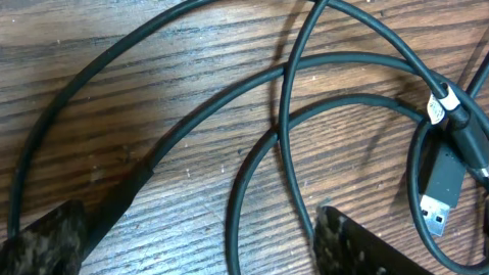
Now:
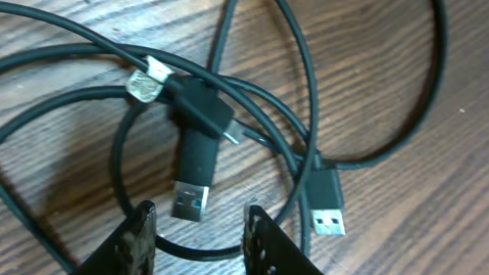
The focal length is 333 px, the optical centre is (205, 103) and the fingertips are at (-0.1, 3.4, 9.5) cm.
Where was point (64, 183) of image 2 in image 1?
[323, 173]
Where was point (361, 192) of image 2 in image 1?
out of view
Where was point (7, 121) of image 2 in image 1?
[298, 108]
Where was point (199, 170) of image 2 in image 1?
[448, 190]
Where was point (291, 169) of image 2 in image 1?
out of view
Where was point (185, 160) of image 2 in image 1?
[434, 177]
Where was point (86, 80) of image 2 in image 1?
[363, 85]
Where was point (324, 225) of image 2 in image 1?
out of view
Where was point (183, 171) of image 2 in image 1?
[431, 186]
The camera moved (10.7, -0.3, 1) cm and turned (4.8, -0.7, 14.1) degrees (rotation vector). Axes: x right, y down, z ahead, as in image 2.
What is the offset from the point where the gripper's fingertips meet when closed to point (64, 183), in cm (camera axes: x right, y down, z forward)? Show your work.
Match in image 1: (323, 173)
Lens distortion: small
Without the rotation = (323, 173) rotated by (-4.8, 0.7, -14.1) degrees = (347, 170)
Shift in x = 347 − 64 = 283 px
Pixels from centre = 347 − 205 = 142 px
Depth = (focal length × move right − pixels from centre × move ahead) / shift = (333 × 10.7 − 142 × 1) / 283 = (3563.1 − 142) / 283 = 3421.1 / 283 = 12.1 cm
Right of the camera = (x − centre x) × depth / focal length = (64 − 205) × 12.1 / 333 = -5.1 cm
Down from the camera = (y − centre y) × depth / focal length = (183 − 103) × 12.1 / 333 = 2.9 cm
Offset = (right, down, depth) − fingertips = (-5.1, 2.9, 12.1) − (-0.1, 3.4, 9.5) = (-5.0, -0.5, 2.6) cm
Is that point where the fingertips would close? no
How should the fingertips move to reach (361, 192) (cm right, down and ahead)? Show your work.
Match in image 1: out of view, so can't triangulate
Estimated depth ≈ 14.9 cm
Right of the camera = (x − centre x) × depth / focal length = (361 − 205) × 14.9 / 333 = 7.0 cm
Down from the camera = (y − centre y) × depth / focal length = (192 − 103) × 14.9 / 333 = 4.0 cm
Offset = (right, down, depth) − fingertips = (7.0, 4.0, 14.9) − (-0.1, 3.4, 9.5) = (7.1, 0.6, 5.4) cm
Is that point where the fingertips would close? no
